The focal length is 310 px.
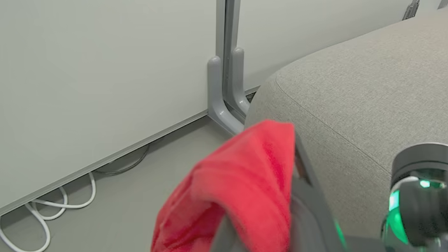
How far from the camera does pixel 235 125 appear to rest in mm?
854

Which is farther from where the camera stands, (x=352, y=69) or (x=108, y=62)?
(x=108, y=62)

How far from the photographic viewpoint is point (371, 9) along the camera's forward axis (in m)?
1.133

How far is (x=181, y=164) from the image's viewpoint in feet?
2.789

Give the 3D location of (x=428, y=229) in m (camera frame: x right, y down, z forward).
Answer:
(0.050, 0.026, 0.069)

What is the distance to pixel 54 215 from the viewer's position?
739 mm

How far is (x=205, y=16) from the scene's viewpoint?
701mm

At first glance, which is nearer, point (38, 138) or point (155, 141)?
point (38, 138)

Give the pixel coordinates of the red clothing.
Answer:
(234,196)

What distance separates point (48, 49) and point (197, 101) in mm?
363

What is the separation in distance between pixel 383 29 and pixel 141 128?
25.48 inches

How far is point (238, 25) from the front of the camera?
0.773 meters

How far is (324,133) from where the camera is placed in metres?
0.471

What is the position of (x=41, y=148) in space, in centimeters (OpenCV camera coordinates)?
(-33.7, 4.2, 64.9)

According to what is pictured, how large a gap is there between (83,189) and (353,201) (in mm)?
619

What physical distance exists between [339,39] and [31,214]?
41.65 inches

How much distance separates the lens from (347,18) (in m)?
1.066

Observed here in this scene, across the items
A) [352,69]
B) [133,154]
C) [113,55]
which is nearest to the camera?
[352,69]
